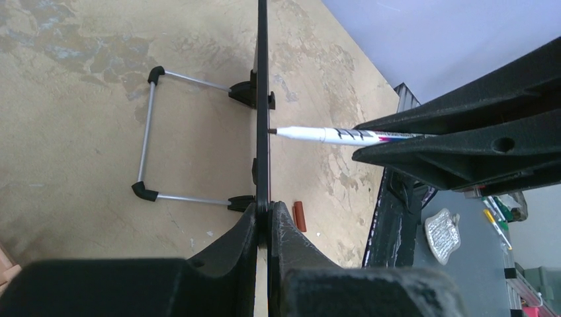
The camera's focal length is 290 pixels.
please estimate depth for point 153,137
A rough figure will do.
Around 0.31 m.
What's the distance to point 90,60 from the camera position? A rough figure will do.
Around 0.29 m.
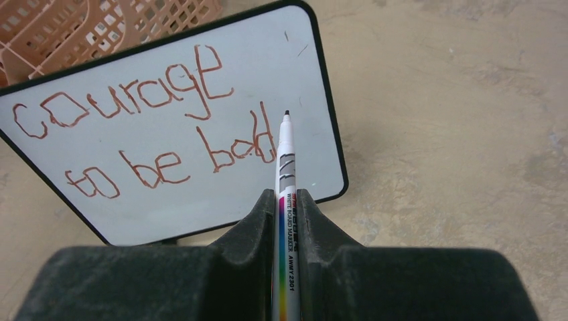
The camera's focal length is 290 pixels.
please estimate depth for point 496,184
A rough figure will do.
Around 0.34 m.
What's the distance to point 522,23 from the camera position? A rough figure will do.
Around 0.41 m.
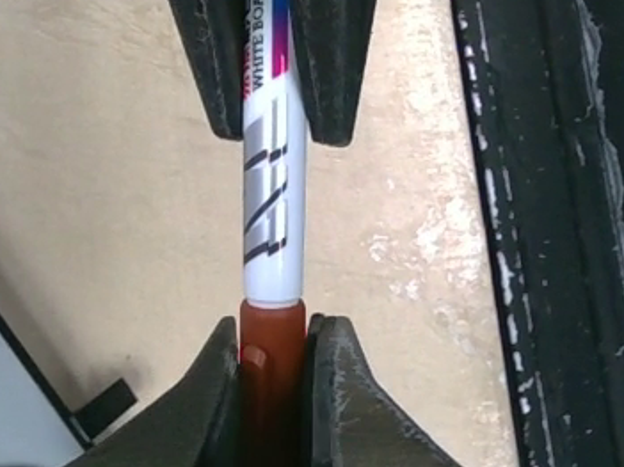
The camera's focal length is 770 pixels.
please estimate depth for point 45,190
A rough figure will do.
Around 0.35 m.
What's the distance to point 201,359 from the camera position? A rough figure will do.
Around 0.12 m.
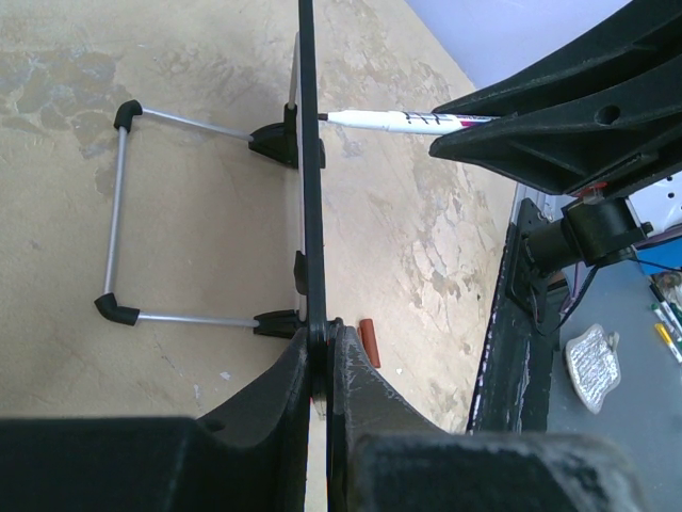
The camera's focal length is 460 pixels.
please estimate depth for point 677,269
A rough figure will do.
Around 0.88 m.
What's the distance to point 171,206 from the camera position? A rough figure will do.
Around 0.33 m.
